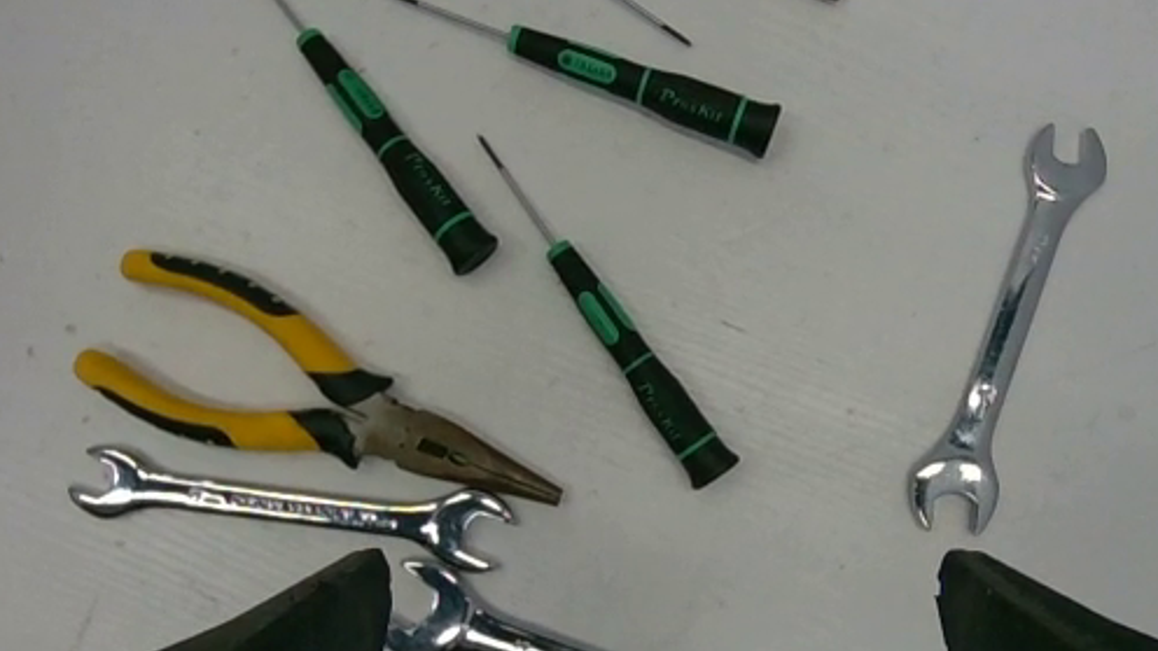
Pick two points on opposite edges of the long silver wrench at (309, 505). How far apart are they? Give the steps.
Actual size ≈ 12.2 cm
Edge pixels: (108, 476), (466, 529)
Size in pixels = √((466 - 108)² + (529 - 476)²) = 362 px
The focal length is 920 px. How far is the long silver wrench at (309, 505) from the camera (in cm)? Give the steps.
Distance from the camera = focal length × actual size / size in pixels = 920 × 12.2 / 362 = 31.0 cm
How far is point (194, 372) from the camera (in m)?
0.31
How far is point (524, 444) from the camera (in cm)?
32.1
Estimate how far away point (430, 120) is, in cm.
32.0
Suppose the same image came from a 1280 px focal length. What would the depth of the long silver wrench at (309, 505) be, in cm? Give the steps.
Distance from the camera = focal length × actual size / size in pixels = 1280 × 12.2 / 362 = 43.1 cm
